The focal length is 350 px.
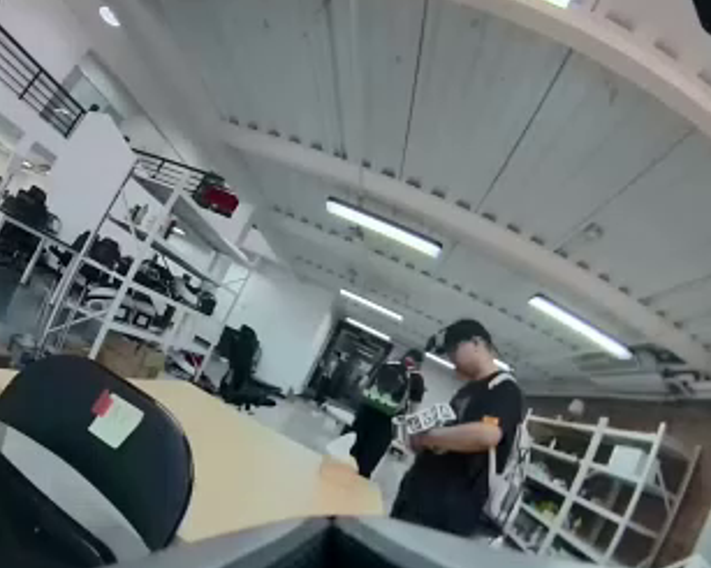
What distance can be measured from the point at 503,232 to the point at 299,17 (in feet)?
7.55

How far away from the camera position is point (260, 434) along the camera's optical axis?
1.24m

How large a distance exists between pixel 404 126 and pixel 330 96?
0.57 m

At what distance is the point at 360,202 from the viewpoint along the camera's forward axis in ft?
11.77

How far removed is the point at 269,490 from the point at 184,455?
1.352 ft

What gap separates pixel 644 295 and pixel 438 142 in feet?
7.68

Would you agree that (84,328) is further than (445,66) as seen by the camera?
Yes

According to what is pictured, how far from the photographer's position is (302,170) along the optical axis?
3297mm

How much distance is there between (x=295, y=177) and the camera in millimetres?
3685

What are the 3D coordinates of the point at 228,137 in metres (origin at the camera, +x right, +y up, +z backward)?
(-1.226, 1.480, -3.293)

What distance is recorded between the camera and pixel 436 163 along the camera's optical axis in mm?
2699

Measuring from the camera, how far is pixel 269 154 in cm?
326.6

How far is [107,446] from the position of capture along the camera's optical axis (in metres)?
0.45

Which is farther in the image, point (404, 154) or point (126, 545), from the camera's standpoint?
point (404, 154)

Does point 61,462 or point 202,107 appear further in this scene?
point 202,107

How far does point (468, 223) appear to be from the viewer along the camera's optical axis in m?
3.10

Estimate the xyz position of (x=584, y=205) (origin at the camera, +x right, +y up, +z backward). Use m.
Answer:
(1.599, 0.589, -2.282)

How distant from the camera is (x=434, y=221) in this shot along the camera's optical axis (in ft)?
10.54

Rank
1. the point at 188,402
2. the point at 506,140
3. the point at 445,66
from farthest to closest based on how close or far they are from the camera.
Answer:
the point at 506,140 → the point at 445,66 → the point at 188,402

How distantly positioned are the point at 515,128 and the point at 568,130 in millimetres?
312

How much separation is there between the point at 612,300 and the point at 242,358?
11.909 ft

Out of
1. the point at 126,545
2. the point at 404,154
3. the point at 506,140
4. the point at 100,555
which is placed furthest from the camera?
the point at 404,154

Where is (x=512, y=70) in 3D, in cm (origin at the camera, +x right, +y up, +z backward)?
(79.9, 109.5, -163.6)
